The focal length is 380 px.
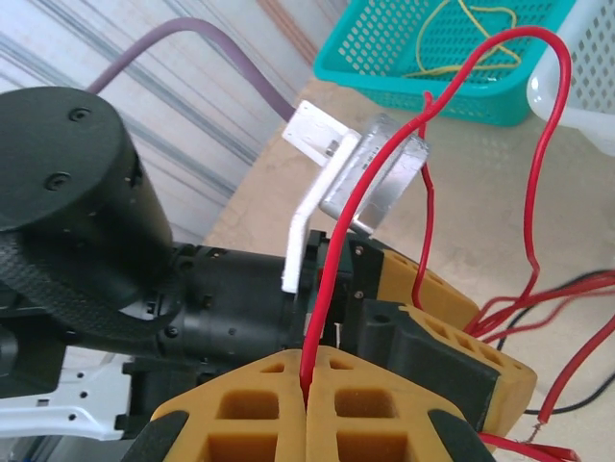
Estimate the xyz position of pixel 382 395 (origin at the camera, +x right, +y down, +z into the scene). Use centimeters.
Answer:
(1.5, 3.1, 7.1)

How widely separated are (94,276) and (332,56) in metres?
0.435

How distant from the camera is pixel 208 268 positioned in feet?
0.535

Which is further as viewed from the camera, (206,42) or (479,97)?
(206,42)

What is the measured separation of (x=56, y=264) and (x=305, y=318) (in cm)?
8.5

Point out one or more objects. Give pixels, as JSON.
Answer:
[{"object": "red cable", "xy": [540, 145]}]

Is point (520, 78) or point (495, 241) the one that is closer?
point (520, 78)

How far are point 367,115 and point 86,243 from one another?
48.0cm

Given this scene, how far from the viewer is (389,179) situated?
0.140 m

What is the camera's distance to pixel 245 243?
58.2 cm

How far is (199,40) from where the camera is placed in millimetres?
589

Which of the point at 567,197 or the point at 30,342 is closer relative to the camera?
the point at 30,342

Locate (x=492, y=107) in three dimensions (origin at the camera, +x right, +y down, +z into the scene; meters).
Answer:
(0.173, -0.112, 0.347)

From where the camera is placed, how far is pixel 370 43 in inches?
19.47

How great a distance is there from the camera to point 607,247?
0.303 meters

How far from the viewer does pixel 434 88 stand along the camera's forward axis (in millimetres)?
339

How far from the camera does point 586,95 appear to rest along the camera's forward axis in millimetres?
306

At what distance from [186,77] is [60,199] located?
56.7cm
